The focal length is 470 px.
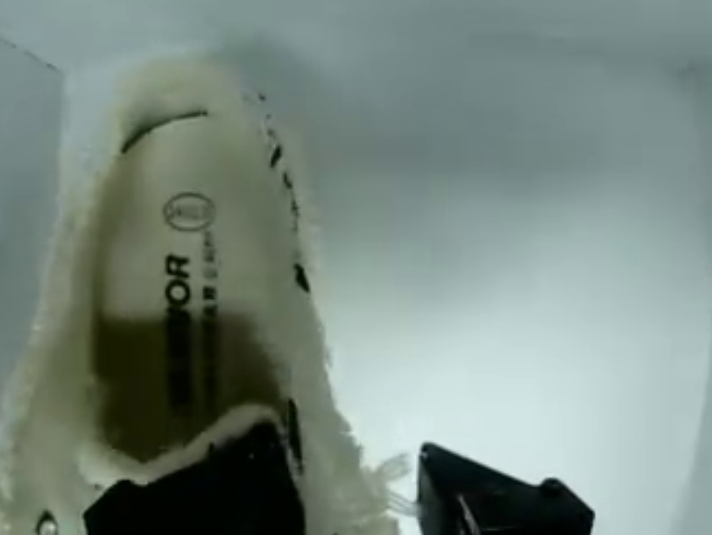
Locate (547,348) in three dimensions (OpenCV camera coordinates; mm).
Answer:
(81, 34, 182)

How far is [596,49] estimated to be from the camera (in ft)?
0.57

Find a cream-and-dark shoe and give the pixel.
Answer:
(49, 408)

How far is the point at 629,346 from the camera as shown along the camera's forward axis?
187 millimetres

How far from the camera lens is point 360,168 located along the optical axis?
0.17 meters

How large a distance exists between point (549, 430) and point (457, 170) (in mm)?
119

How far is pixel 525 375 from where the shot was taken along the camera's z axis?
0.18 meters

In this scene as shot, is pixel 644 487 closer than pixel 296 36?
No

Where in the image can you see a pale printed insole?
(173, 263)

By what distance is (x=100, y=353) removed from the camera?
0.379 ft

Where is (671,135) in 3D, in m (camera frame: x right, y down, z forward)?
(0.153, -0.065, 0.182)

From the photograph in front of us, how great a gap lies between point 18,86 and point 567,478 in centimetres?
28.7

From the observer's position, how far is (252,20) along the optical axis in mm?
147

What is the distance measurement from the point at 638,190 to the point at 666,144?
3.2 centimetres

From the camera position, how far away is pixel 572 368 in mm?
185

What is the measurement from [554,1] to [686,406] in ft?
0.67

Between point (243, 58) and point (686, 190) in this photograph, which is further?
point (686, 190)

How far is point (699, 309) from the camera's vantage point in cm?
19.0

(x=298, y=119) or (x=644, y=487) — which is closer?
(x=298, y=119)
